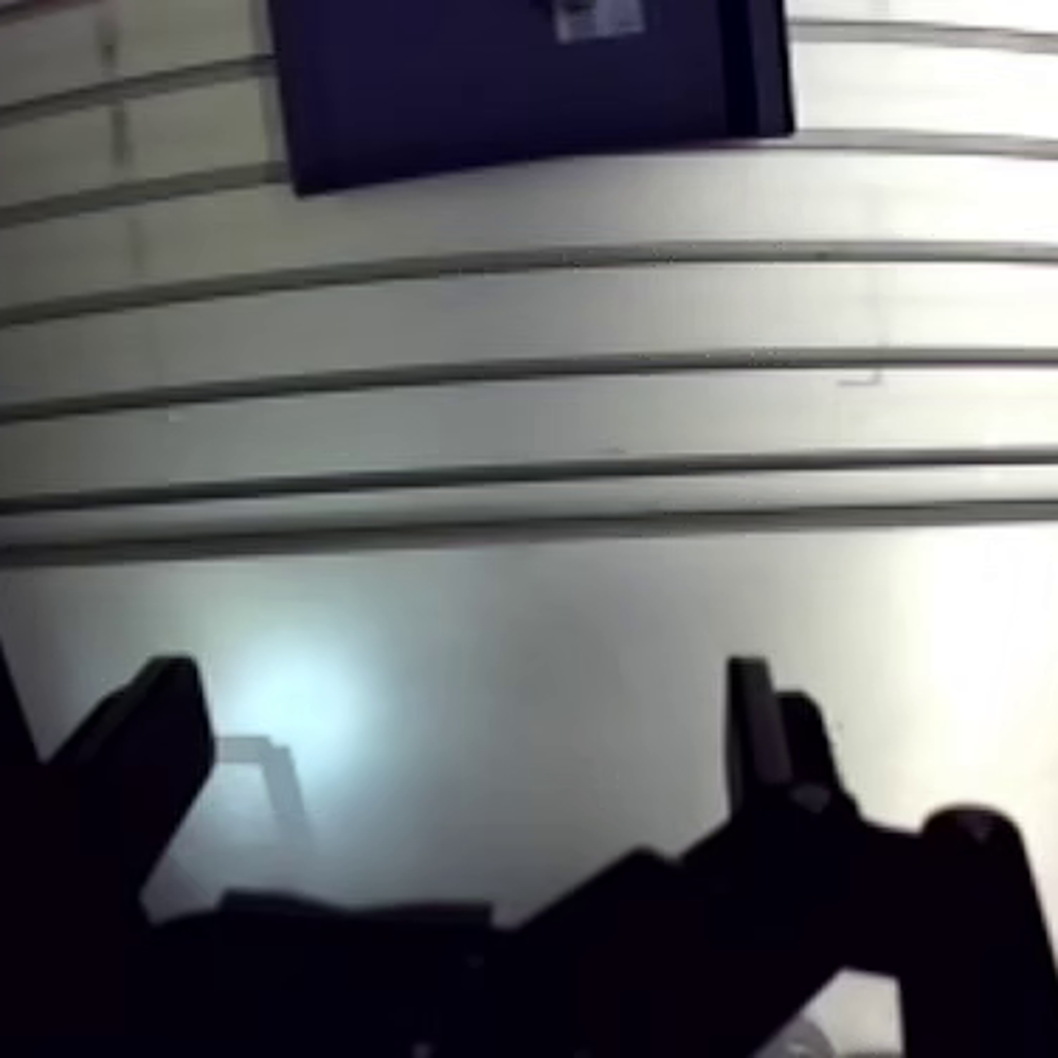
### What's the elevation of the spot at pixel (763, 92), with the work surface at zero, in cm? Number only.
2.9

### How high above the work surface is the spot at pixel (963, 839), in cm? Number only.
38.4

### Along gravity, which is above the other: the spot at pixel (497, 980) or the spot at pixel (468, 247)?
spot at pixel (497, 980)

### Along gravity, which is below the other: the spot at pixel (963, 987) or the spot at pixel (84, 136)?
spot at pixel (84, 136)

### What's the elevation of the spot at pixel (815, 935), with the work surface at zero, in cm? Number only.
38.4

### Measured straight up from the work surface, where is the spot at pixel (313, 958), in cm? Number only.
40.2

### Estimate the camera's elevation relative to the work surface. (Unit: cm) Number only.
47.6

